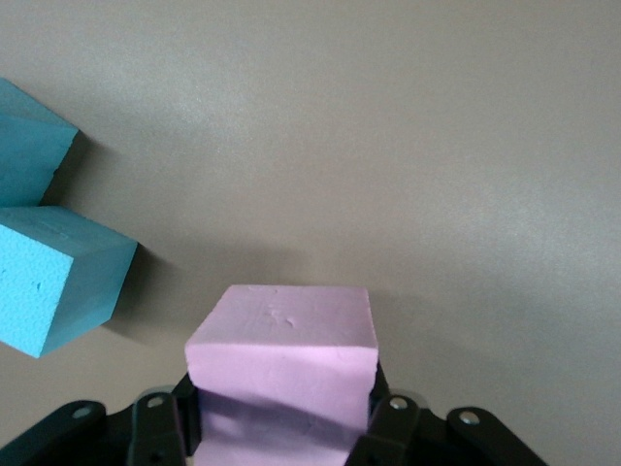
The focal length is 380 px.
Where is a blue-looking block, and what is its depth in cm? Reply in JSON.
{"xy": [65, 262], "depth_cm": 18.6}
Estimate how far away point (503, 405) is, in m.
0.249
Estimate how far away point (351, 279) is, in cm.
24.2
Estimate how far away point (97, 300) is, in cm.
22.7
